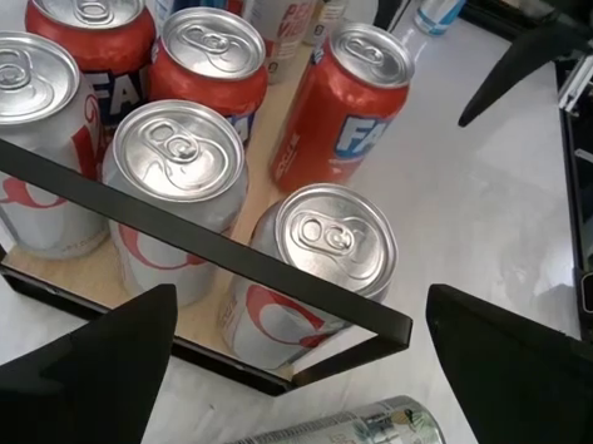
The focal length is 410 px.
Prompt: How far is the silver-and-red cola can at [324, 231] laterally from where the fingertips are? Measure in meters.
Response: 0.016m to the right

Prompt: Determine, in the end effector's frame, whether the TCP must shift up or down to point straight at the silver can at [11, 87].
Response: Up

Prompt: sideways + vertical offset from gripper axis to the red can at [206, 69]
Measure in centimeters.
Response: 3.8cm to the left, 6.2cm up

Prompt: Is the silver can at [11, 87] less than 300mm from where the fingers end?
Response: Yes

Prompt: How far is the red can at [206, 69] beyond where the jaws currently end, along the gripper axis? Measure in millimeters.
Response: 117mm

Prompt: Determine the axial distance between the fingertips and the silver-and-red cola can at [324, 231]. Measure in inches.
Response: 2.5in

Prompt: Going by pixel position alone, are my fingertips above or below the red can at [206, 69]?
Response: Below

